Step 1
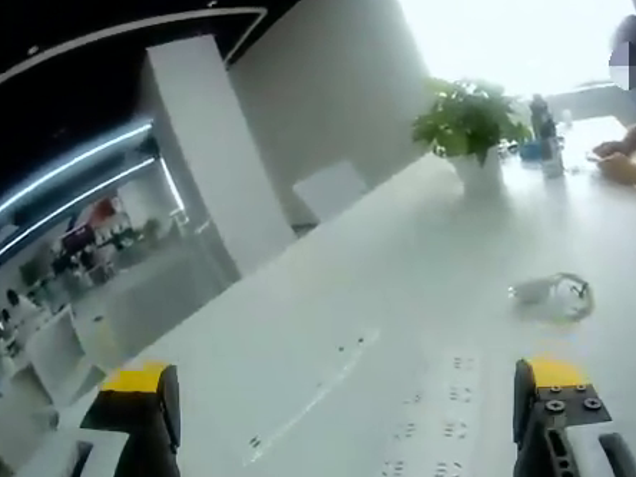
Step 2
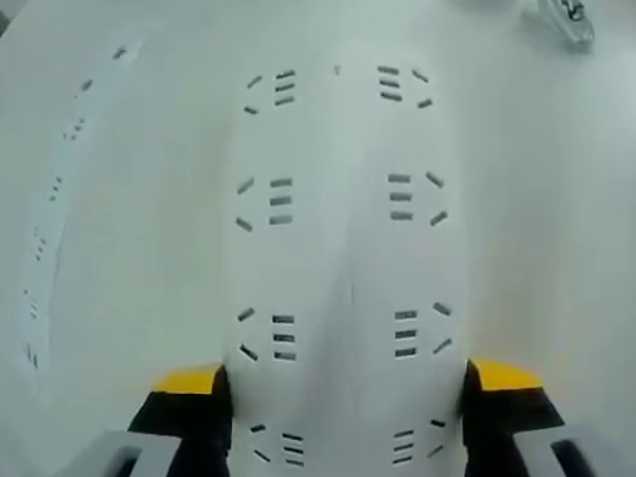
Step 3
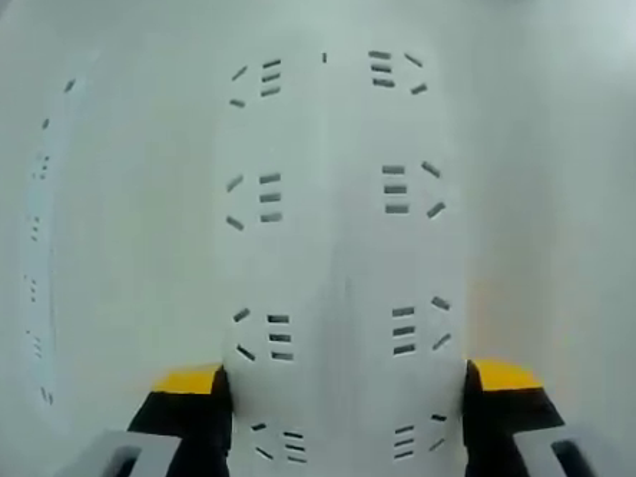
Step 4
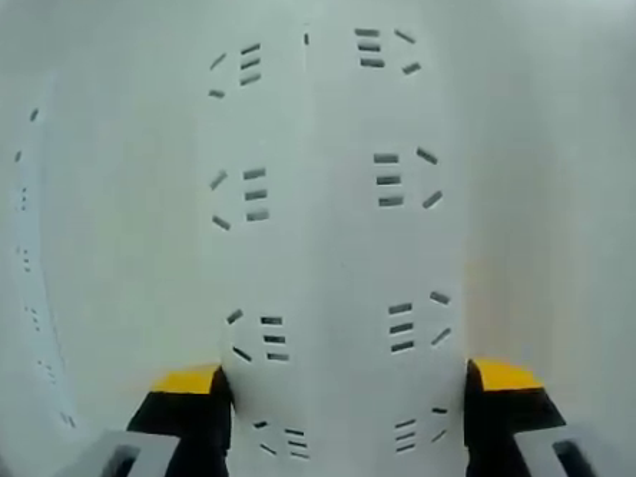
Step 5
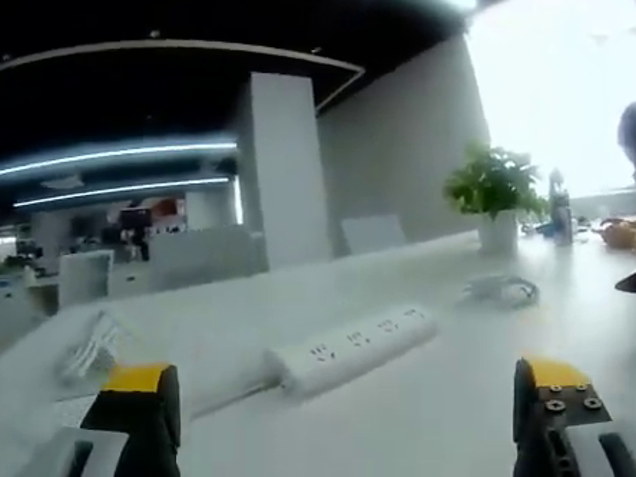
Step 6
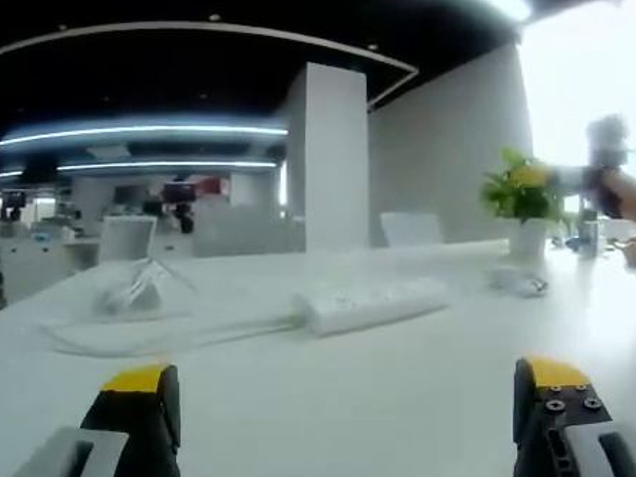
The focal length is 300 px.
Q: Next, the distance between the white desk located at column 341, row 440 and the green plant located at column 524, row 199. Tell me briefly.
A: The distance is about 89.9 cm.
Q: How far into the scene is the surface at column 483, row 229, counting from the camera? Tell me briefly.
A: Roughly 239.0 cm.
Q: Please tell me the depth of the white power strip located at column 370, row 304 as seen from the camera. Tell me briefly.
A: Approximately 34.5 cm.
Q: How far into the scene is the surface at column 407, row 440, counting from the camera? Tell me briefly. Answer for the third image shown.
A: Maybe 8.3 cm.
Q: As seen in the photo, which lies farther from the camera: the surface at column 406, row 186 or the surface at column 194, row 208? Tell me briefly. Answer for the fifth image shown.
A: That would be the surface at column 194, row 208.
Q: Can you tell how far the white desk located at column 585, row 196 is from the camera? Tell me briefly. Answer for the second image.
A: Around 11.5 cm.
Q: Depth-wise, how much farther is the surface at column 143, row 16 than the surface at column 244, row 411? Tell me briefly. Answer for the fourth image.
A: Roughly 2.3 cm farther from the camera.
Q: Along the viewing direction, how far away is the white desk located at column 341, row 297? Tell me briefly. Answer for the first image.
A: The depth is 60.6 cm.
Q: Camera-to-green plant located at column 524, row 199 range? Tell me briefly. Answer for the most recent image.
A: Estimated at 76.1 cm.
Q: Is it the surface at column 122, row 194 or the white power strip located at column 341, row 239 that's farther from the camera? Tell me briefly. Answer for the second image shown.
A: It's the surface at column 122, row 194.
